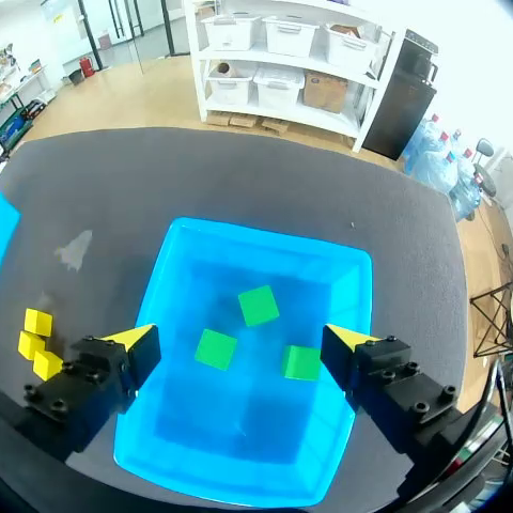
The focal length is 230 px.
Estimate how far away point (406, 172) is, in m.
1.175
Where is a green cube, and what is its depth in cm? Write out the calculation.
Pixel: (259, 307)
Opposite edges: (253, 289), (263, 322)
Size in the image = √((263 − 253)² + (322 − 289)²) = 34 px
Actual size ≈ 2.9 cm
Distance = focal length × actual size ÷ size in the image = 230 × 2.9 ÷ 34 = 19.6 cm
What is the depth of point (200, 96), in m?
1.219
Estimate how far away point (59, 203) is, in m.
0.283
